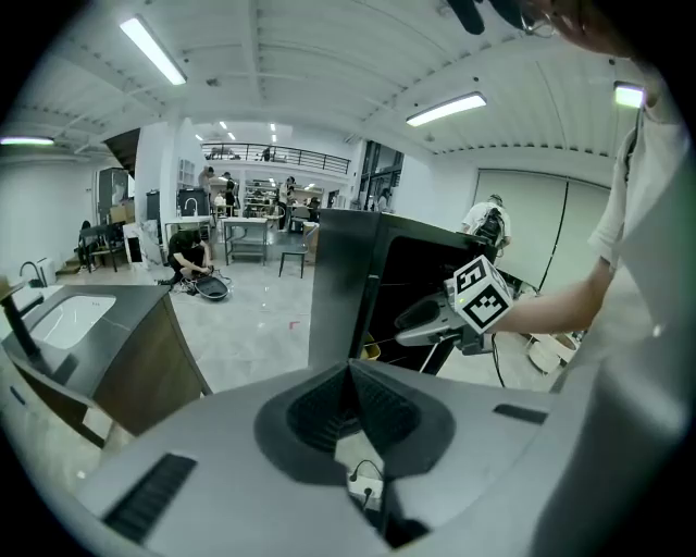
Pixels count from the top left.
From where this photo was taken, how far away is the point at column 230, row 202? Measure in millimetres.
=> 2961mm.
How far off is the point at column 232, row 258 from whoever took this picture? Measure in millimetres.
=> 2660mm.
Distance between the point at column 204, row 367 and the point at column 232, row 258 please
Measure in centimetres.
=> 234.7cm.
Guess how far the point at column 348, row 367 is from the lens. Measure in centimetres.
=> 10.1cm.
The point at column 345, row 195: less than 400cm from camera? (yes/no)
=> No.
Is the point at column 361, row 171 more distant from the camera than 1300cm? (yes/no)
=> No.
